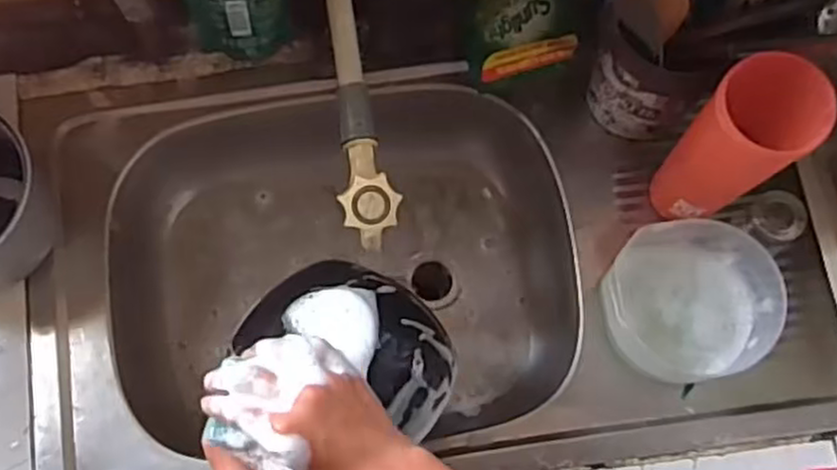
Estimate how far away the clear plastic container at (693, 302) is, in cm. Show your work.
Edge pixels: (600, 302), (787, 302)
Actual size: about 17.4 cm
Size in the image = 787 - 600 = 187 px
Focal length: about 740 px
Distance from the camera = focal length * actual size / size in the image = 740 * 17.4 / 187 = 68.9 cm
